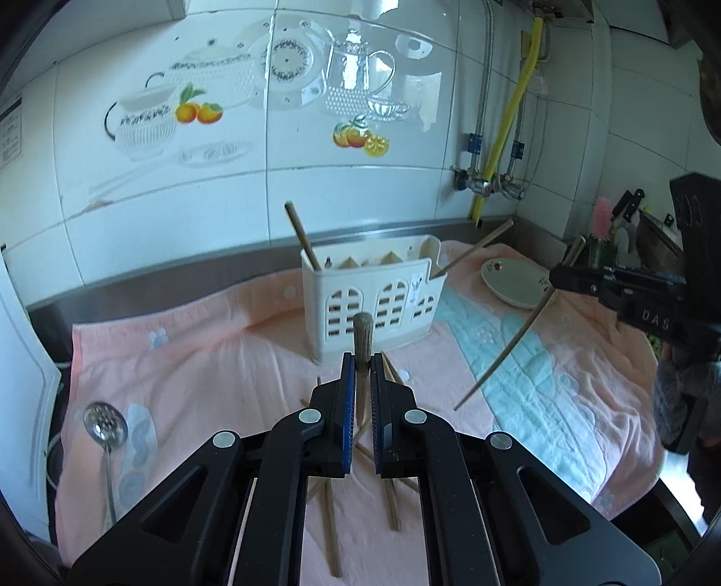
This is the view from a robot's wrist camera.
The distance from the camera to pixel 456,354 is 39.6 cm.
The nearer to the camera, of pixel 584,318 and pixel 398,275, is pixel 398,275.
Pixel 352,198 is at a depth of 44.0 cm.
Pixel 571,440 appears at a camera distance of 25.7 cm.
